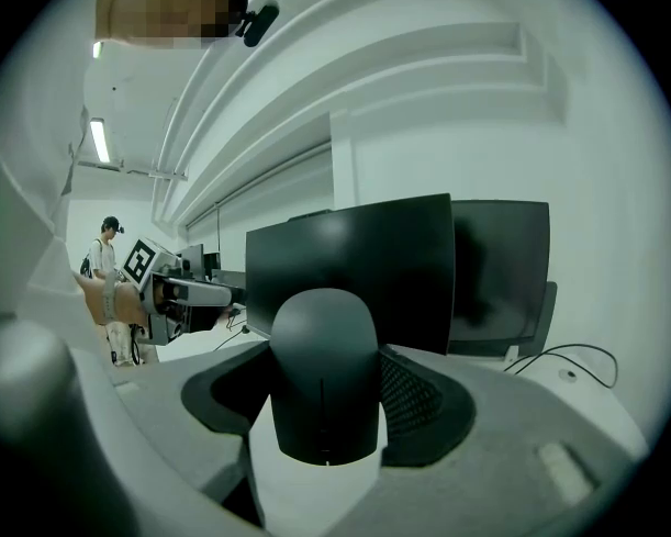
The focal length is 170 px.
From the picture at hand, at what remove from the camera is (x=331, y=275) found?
0.322 metres

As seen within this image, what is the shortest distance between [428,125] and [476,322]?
68.7cm

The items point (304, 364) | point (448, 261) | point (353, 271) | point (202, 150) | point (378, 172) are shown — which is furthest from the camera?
point (202, 150)

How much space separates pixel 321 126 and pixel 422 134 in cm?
55.4

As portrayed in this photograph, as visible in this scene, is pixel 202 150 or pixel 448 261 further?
pixel 202 150

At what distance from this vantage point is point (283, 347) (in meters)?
0.098

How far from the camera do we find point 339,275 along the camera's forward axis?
1.025 ft

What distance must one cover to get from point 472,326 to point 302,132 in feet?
3.785

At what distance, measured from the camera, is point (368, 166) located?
0.604 m

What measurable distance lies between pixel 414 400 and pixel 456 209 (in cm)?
40.2

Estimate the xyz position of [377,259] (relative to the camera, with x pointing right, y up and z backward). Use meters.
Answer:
(0.070, 0.014, -0.273)

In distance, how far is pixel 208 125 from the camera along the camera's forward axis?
28.26 inches

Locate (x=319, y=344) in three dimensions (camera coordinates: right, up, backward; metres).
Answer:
(-0.010, -0.046, -0.096)

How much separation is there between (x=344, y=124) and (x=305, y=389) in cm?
89.6

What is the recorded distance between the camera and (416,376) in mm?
65

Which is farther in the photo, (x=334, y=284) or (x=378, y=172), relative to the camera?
(x=378, y=172)

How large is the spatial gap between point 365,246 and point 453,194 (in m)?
0.451

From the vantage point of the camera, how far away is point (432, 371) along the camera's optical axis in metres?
0.064

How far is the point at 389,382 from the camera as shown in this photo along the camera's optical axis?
0.090 metres

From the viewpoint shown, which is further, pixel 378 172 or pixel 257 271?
pixel 378 172

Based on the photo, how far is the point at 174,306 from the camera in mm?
198

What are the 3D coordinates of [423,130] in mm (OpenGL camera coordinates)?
(342, 523, -481)

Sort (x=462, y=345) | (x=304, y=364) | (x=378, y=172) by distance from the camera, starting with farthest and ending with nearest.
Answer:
1. (x=378, y=172)
2. (x=462, y=345)
3. (x=304, y=364)
